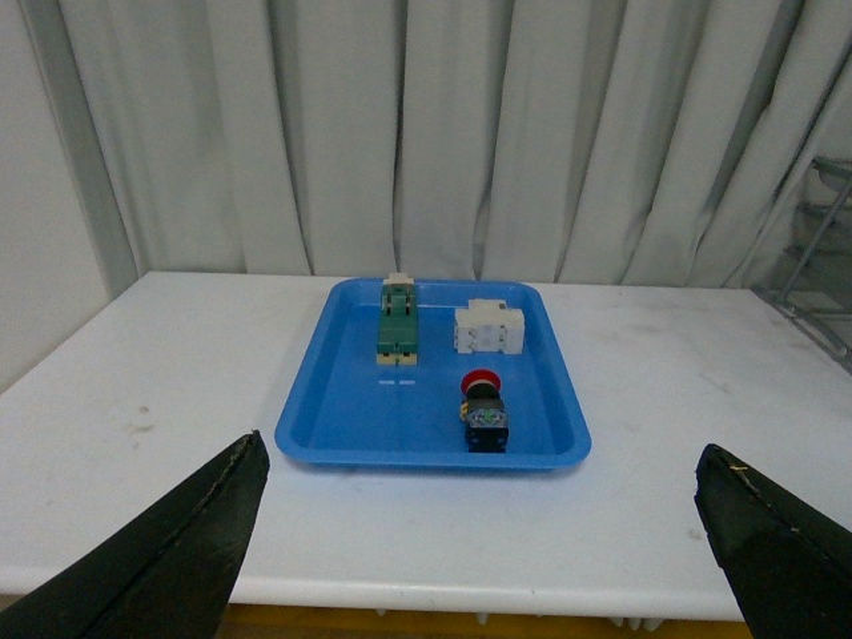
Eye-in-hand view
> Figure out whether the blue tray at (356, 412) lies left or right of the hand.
Left for the blue tray.
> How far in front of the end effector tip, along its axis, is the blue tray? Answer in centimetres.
About 32.6 centimetres.
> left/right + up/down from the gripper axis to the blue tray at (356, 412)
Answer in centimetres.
Go 7.5 centimetres left and 25.8 centimetres down.
